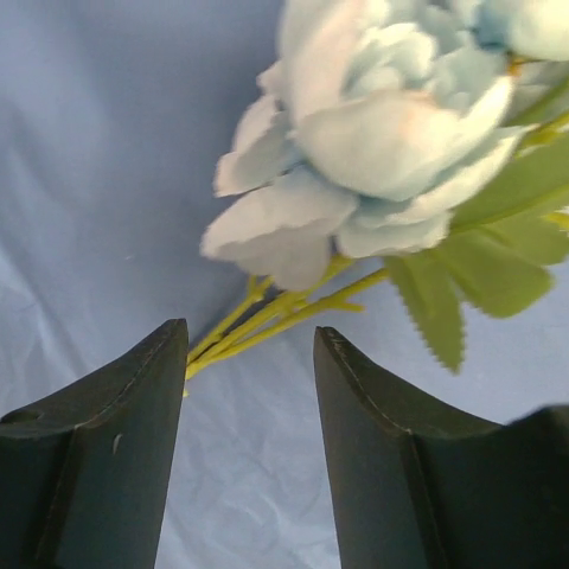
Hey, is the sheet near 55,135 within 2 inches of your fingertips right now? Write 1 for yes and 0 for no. 0
